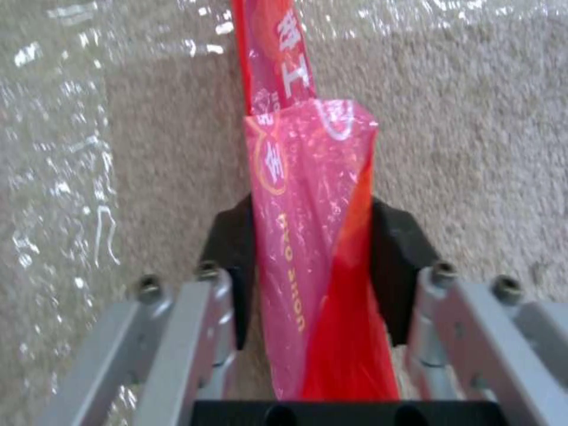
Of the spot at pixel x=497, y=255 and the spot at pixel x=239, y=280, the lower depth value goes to the spot at pixel x=239, y=280.
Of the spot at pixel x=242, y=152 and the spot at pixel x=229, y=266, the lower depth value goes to the spot at pixel x=229, y=266.
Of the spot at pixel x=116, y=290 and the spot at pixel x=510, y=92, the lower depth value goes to the spot at pixel x=116, y=290.
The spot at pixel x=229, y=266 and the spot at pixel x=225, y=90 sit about 8.5cm from each other.
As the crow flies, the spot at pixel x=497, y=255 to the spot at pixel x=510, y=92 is 7.3cm.
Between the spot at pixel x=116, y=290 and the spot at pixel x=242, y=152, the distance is 7.6cm.
